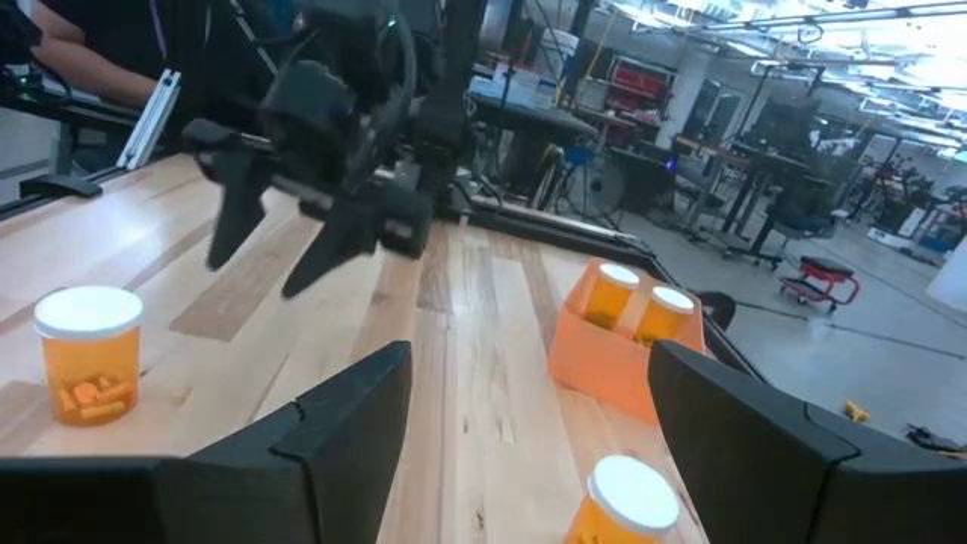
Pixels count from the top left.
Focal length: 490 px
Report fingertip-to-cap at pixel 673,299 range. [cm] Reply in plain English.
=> Around 44.2 cm, I'd say.
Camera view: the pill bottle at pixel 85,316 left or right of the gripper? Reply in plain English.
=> Easy: left.
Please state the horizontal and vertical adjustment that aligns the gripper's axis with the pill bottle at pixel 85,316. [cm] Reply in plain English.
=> In the tool frame, pointing the fingers straight at the pill bottle at pixel 85,316 calls for a shift of 21.7 cm to the left and 5.4 cm down.
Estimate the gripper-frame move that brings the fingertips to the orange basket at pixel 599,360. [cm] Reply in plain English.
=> It's 8.8 cm to the right, 16.3 cm down and 27.5 cm forward in the gripper's frame.
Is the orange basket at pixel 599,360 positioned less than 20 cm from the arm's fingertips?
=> nope
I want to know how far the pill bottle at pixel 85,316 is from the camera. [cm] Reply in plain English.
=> Somewhere near 25.2 cm.
